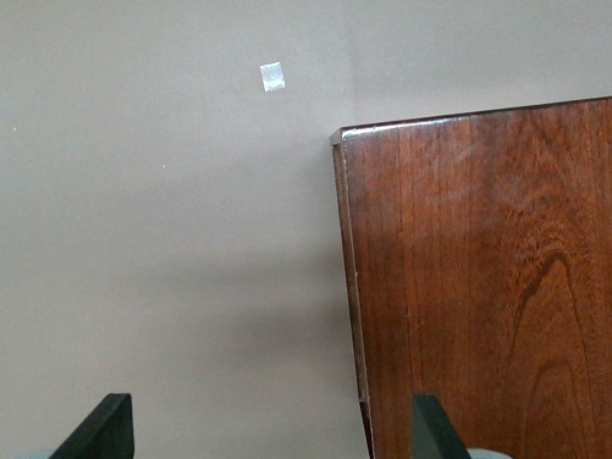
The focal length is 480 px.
(1) Which is the closer of the two, the point at 254,267 or the point at 594,321?
Solution: point at 594,321
(2) Not the pixel distance, the real one: how far is the point at 11,288 from the point at 117,232 (centimetres)? Just the number.
Solution: 15.7
(3) Distance from camera to the point at 11,288: does it exceed 30 centimeters?
Solution: yes
(4) What's the straight distance from the point at 594,321 over to the point at 341,294 (centimetres)? Just the number.
Solution: 28.1
(5) i need the depth for the point at 117,232
Use centimetres. Just the number.
Solution: 57.5
